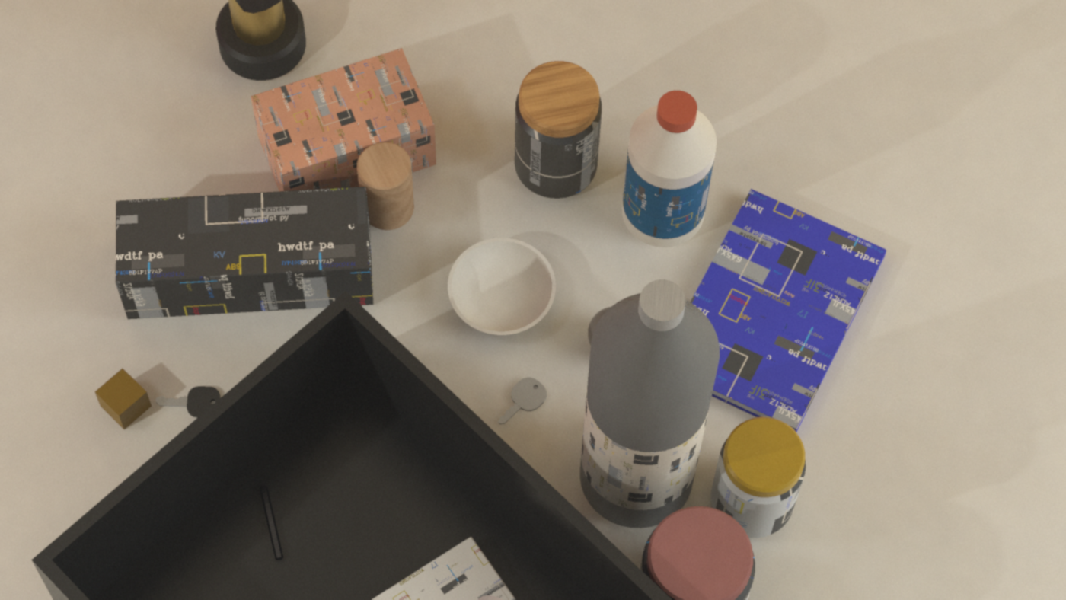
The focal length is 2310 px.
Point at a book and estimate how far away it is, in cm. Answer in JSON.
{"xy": [782, 305], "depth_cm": 183.6}
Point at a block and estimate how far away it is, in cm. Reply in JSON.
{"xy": [123, 398], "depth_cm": 177.7}
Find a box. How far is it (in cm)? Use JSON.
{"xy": [243, 252], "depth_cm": 178.9}
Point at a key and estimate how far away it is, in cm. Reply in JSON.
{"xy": [525, 397], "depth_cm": 180.9}
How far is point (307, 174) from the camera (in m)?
1.836
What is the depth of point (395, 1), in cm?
197.0
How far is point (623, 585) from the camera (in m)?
1.647
